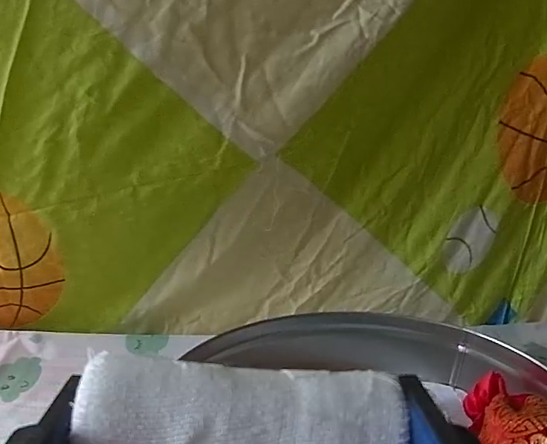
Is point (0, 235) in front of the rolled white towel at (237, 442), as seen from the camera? No
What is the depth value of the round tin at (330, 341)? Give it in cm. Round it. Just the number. 33
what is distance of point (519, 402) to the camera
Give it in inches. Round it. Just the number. 9
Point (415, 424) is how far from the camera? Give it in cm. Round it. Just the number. 9
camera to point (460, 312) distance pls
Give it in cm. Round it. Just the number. 45
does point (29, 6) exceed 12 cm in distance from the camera Yes
